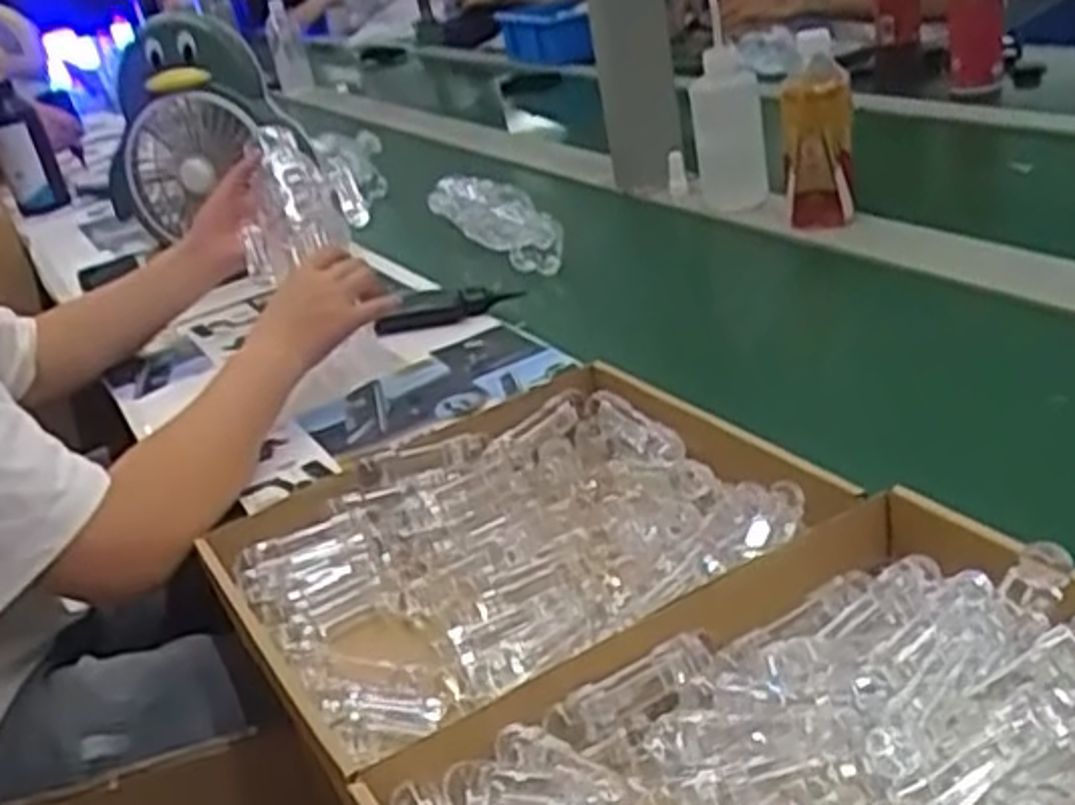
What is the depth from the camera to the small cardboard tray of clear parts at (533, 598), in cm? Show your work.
Edges: (314, 749), (824, 471)
Real size across the line of sight ≈ 34.4 cm
Size in the image = sqrt((824 - 314)^2 + (749 - 471)^2) = 581 px
Focal length ≈ 1130 px
Depth = focal length * real size / size in the image = 1130 * 34.4 / 581 = 66.9 cm
